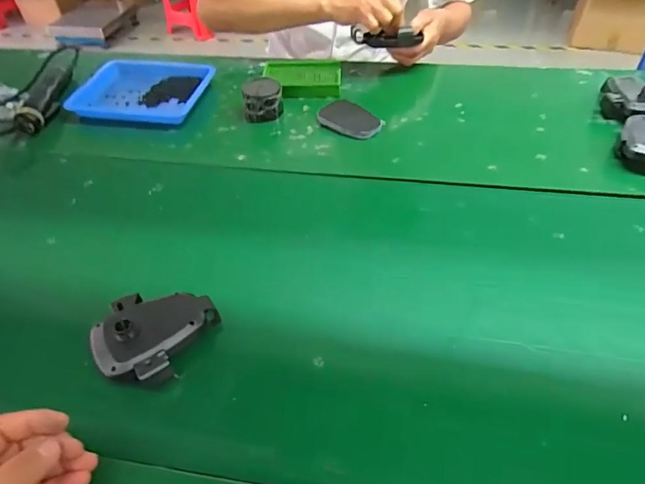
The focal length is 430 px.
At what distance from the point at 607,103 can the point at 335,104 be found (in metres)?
0.415

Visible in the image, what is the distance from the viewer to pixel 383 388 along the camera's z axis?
549 millimetres

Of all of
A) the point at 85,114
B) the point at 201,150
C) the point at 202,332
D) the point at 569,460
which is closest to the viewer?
the point at 202,332

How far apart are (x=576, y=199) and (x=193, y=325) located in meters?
0.486

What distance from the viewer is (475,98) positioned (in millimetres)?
747

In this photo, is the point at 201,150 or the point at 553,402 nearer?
the point at 553,402

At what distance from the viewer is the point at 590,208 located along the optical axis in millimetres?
552

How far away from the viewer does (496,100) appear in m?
0.733

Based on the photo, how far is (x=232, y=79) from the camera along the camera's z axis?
804 mm

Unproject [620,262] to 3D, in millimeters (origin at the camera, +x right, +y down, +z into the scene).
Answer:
(363, 25, 539)

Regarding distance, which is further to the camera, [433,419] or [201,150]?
[201,150]

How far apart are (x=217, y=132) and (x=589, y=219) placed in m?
0.545

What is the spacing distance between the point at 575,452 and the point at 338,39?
84.7 cm

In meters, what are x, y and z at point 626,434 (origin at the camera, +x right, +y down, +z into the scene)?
(0.341, 0.216, 0.496)

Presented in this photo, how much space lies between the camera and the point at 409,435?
21.22 inches

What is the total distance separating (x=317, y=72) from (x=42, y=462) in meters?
0.702

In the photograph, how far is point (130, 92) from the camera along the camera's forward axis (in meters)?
0.788

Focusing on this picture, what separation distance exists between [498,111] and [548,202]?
0.693 ft

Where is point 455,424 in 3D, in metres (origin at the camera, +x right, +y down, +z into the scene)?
(0.166, 0.228, 0.548)

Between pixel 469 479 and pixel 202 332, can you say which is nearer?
pixel 202 332

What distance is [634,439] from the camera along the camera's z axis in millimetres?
491

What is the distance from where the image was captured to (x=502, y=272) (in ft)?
1.898

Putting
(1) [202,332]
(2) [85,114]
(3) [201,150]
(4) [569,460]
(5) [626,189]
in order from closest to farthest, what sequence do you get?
(1) [202,332], (4) [569,460], (5) [626,189], (3) [201,150], (2) [85,114]
